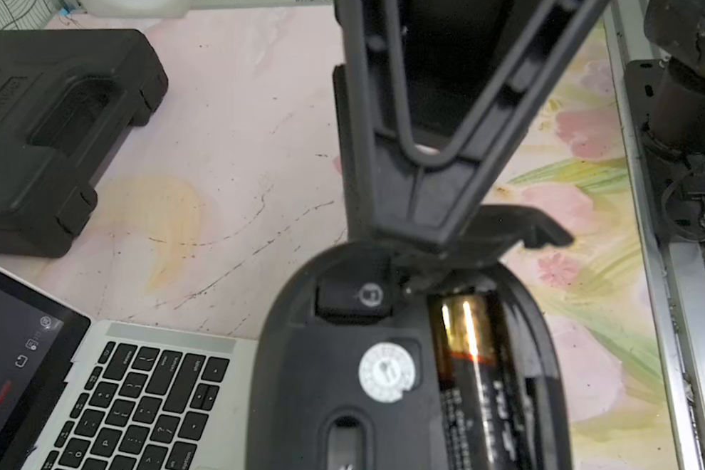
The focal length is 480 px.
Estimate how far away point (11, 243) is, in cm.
40.0
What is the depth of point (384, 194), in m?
0.082
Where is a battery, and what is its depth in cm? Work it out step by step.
Pixel: (481, 403)
Opposite edges: (442, 413), (520, 405)
Apparent size = √((520 − 442)² + (413 − 405)²) = 78 px
Real size ≈ 1.4 cm
Depth = focal length × real size ÷ apparent size = 480 × 1.4 ÷ 78 = 8.6 cm
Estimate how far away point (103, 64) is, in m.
0.457
